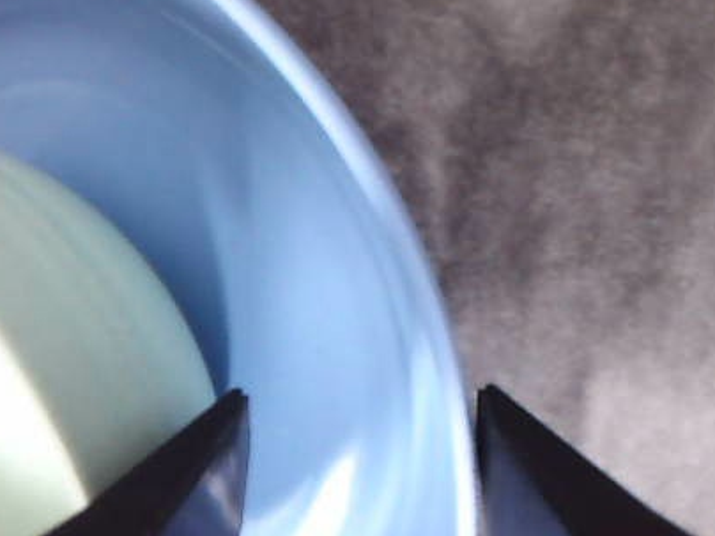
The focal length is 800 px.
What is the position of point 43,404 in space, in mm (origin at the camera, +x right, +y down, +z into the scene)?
(-40, 17, 103)

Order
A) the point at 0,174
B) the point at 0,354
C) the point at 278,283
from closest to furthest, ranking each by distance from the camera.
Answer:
the point at 0,354
the point at 0,174
the point at 278,283

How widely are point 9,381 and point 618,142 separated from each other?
0.094 m

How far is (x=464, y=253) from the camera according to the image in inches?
5.54

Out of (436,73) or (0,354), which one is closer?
(0,354)

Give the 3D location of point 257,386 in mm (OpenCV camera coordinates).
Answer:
(-19, 23, 155)

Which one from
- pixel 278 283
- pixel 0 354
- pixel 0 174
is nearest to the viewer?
pixel 0 354

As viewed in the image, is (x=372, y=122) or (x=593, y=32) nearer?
(x=593, y=32)

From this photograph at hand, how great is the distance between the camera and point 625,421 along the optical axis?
5.42 inches

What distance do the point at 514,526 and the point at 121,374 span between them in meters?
0.058

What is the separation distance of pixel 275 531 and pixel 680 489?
0.077 metres

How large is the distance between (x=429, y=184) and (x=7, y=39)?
0.088 meters

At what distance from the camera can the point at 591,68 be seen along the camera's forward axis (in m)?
0.121

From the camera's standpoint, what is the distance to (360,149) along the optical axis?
125mm

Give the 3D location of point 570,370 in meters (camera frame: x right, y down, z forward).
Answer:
(0.037, 0.018, 0.139)

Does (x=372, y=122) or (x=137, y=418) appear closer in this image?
(x=137, y=418)

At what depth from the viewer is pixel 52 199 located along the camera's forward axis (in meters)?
0.132

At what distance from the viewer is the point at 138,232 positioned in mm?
158

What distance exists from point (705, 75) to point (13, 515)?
0.149 metres

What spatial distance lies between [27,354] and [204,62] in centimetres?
5.9

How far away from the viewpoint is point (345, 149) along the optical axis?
125mm

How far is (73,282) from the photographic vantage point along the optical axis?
121 millimetres

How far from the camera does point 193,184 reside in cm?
14.9
